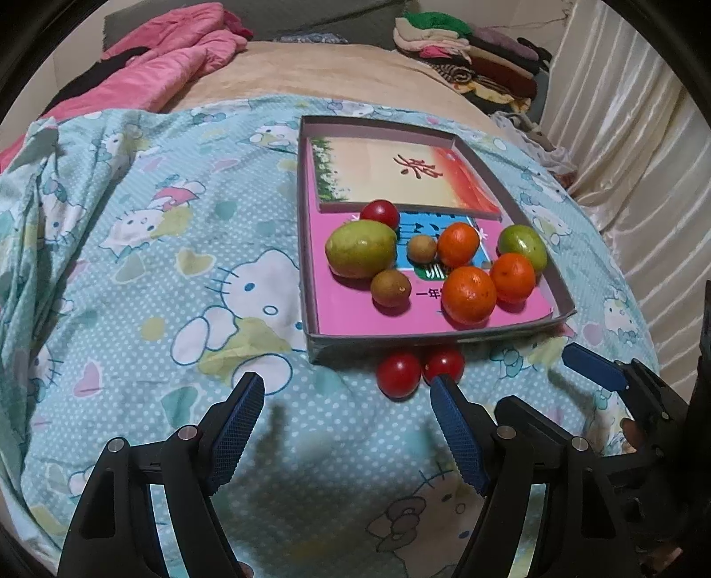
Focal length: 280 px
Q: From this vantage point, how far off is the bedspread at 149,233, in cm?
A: Approx. 18.8 centimeters
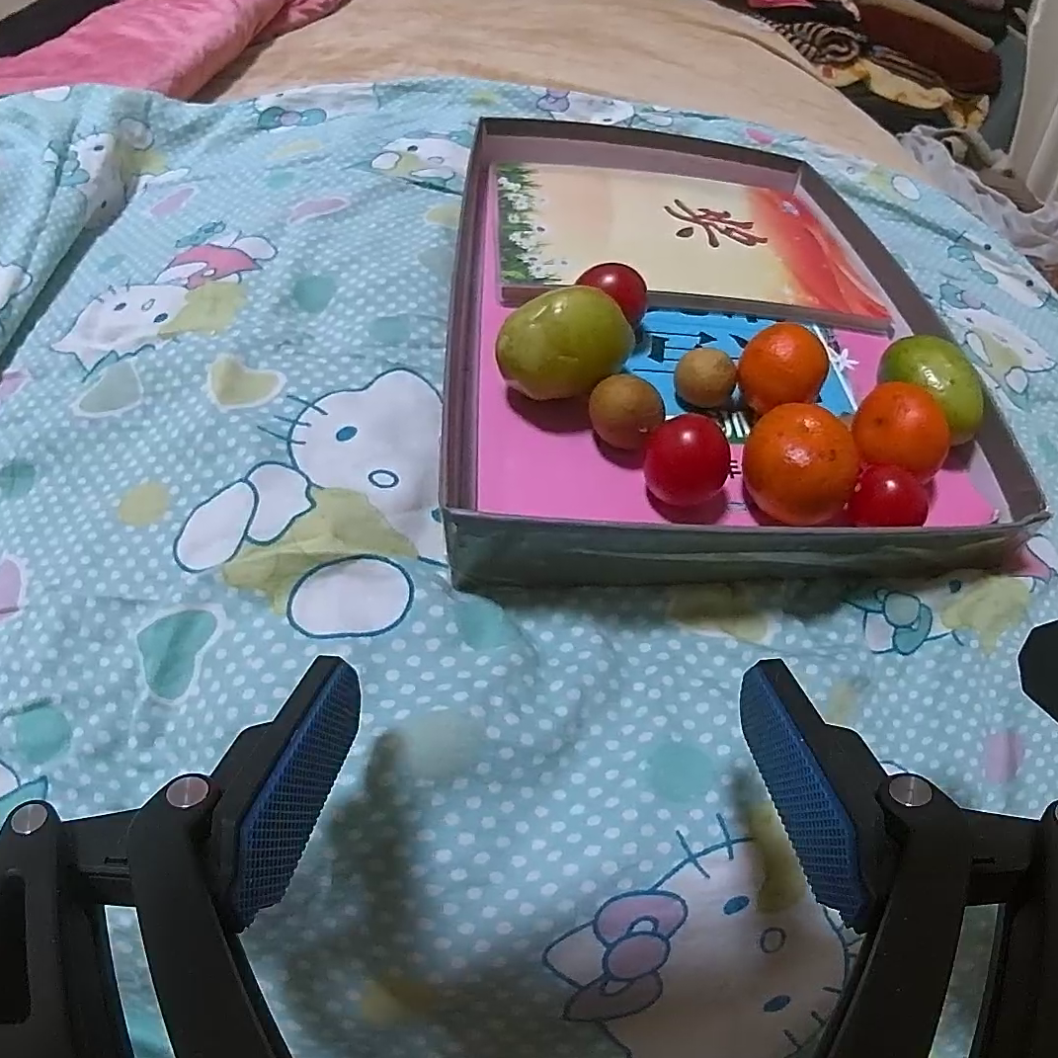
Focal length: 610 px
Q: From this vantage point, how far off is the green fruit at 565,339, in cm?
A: Approx. 19.3 centimeters
